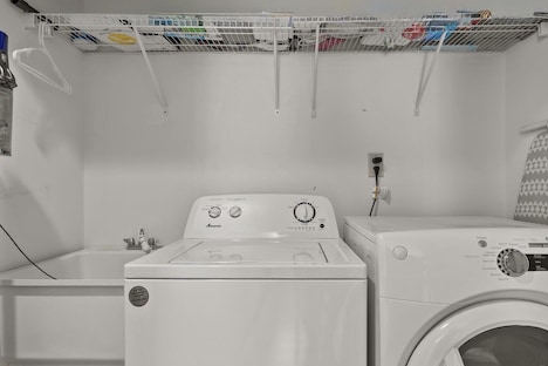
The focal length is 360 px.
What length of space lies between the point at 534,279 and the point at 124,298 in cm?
117

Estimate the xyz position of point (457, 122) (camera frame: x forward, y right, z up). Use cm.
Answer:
(182, 95, 31)

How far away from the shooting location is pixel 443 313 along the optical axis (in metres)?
0.95

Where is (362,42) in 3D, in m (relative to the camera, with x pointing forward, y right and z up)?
(1.71, 0.42, 0.66)

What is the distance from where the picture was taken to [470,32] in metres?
1.56

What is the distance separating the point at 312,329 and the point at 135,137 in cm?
136

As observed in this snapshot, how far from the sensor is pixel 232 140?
6.10ft

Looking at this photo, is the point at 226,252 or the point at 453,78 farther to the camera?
the point at 453,78

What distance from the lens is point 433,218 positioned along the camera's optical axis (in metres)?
1.50

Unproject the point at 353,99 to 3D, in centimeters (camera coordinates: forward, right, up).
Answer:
(184, 41, 43)

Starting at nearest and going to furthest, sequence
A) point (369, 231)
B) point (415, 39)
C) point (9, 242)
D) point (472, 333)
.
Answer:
1. point (472, 333)
2. point (369, 231)
3. point (9, 242)
4. point (415, 39)

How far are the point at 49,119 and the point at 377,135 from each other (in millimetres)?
1510

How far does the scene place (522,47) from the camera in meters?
1.68

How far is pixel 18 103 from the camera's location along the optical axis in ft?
4.59

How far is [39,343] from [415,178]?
5.62 ft

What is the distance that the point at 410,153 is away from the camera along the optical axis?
1.83 m

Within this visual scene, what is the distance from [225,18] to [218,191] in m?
0.81

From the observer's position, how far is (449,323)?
36.7 inches

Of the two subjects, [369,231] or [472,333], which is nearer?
[472,333]

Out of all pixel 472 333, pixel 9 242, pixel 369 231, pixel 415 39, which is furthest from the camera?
pixel 415 39

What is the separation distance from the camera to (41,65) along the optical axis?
1.56 m

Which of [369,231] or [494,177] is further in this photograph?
[494,177]

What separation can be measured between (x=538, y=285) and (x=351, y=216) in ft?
2.93
